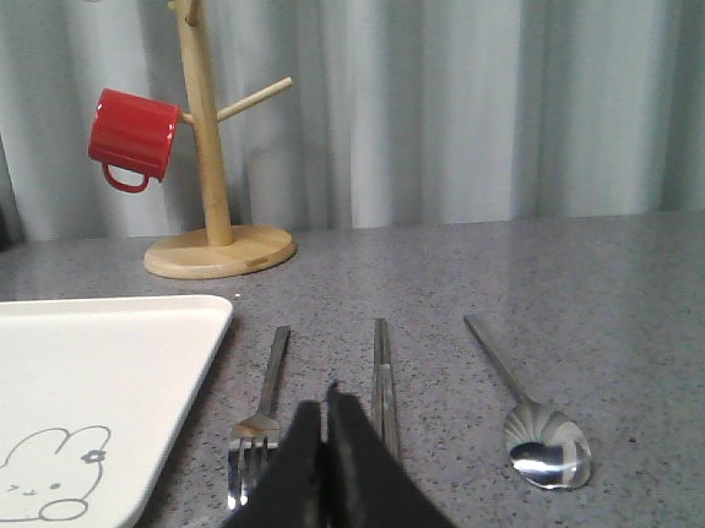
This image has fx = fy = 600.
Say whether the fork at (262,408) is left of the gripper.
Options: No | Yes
Yes
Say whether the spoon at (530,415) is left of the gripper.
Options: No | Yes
No
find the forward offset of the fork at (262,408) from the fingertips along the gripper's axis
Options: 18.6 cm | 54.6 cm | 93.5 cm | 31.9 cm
18.6 cm
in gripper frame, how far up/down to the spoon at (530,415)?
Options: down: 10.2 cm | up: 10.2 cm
down: 10.2 cm
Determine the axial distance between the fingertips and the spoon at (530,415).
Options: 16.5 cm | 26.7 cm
16.5 cm
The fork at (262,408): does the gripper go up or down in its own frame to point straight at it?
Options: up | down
down
